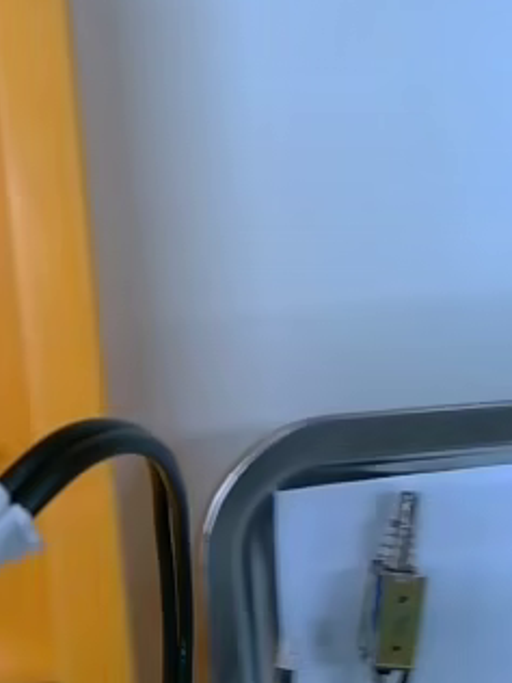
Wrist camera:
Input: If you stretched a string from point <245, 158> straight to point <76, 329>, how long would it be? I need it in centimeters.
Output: It comes to 9.4 cm.
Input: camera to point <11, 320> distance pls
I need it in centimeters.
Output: Close to 24.1 cm.
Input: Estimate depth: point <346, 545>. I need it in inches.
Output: It's 10.2 in away.
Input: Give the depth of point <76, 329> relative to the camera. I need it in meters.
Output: That's 0.182 m.
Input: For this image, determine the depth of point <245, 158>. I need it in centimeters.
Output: That's 25.4 cm.
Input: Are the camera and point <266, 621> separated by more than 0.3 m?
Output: no
